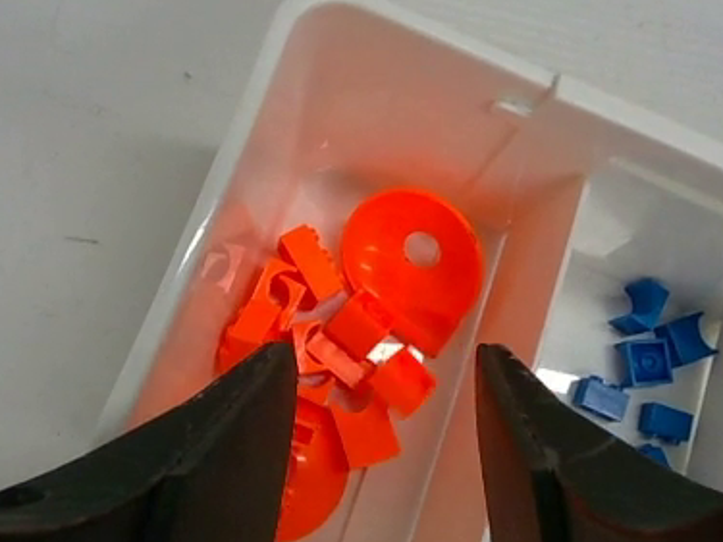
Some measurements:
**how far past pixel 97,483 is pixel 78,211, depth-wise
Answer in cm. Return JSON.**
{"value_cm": 16.5}

